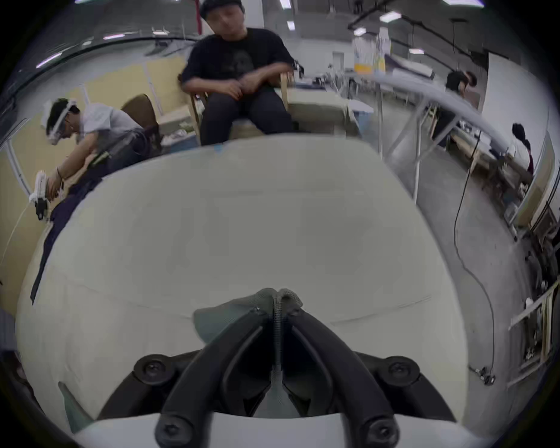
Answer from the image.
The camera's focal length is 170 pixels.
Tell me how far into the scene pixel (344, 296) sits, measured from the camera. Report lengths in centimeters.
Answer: 19.9
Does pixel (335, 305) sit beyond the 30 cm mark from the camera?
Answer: No.
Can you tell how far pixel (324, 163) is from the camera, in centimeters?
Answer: 40.3
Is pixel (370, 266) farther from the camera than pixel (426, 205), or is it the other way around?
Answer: pixel (426, 205)
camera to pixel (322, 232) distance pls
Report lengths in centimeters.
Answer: 26.7
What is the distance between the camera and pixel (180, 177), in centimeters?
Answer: 41.1
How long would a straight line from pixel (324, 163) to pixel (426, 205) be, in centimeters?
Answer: 125.6
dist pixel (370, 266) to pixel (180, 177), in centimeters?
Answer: 48.5
